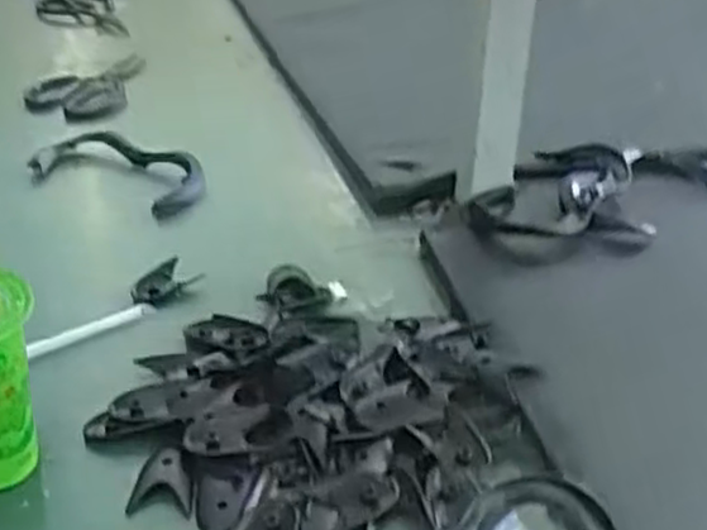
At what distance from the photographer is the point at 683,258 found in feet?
2.792

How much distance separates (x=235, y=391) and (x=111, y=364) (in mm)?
107

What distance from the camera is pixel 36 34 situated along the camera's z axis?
1276mm

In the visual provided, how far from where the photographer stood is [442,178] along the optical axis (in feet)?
3.127

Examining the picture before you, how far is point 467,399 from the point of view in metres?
0.696

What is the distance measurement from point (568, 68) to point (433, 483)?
2.410 ft

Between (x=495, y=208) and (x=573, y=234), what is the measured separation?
8.5cm

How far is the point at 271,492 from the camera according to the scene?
2.010ft

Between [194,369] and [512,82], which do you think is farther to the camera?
[512,82]

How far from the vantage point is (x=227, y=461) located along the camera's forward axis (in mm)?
628

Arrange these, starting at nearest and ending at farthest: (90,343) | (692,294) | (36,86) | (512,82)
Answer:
(90,343)
(692,294)
(512,82)
(36,86)

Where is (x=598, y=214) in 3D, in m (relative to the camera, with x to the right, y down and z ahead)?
(0.221, -0.045, 0.879)

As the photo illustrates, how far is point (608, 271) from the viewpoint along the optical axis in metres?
0.837

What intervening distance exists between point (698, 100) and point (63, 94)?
2.582ft

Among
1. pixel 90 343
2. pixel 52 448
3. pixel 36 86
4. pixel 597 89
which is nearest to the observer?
pixel 52 448

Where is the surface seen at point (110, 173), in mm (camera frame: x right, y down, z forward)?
(-242, -90, 971)

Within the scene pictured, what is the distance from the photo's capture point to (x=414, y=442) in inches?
25.60

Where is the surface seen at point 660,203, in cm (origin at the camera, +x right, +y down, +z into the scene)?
(28.4, -5.7, 90.5)

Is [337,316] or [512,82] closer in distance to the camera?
[337,316]

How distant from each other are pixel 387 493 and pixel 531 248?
305 millimetres

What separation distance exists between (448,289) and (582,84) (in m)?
0.519

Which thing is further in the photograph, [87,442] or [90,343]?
[90,343]

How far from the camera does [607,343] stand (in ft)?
2.607
